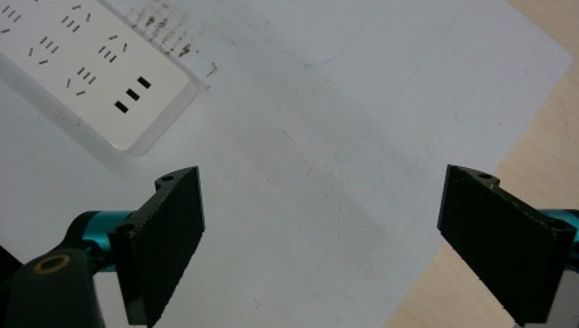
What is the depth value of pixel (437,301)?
27.6 centimeters
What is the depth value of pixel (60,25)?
25.3 centimeters
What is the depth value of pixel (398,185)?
28.3 centimeters
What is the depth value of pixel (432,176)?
28.5 centimeters
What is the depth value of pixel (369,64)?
29.5 centimeters
